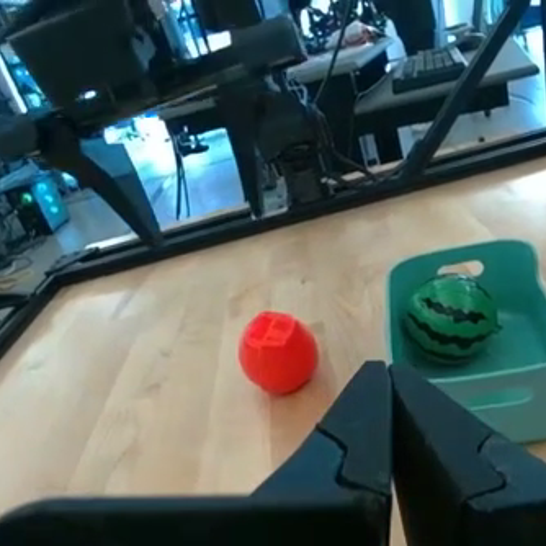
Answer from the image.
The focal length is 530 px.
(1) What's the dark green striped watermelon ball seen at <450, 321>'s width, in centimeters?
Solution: 5.8 centimeters
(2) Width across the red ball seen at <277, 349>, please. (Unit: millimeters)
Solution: 57 millimeters
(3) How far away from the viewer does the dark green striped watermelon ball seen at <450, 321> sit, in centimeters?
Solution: 33.9 centimeters
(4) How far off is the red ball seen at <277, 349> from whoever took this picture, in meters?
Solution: 0.361 meters
